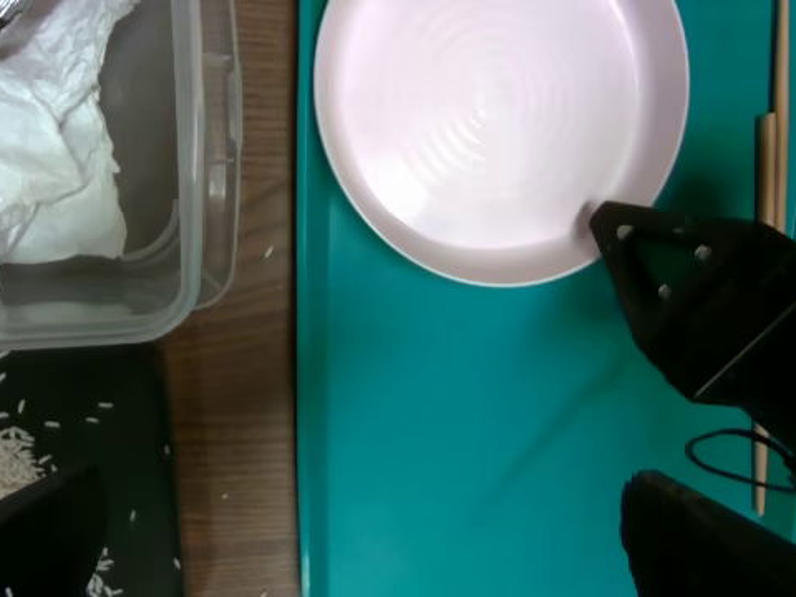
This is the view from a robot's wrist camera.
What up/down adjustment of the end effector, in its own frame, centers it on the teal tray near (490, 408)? 0.114 m down.
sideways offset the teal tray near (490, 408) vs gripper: 0.068 m right.
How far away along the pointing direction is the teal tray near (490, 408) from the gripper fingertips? About 0.172 m.
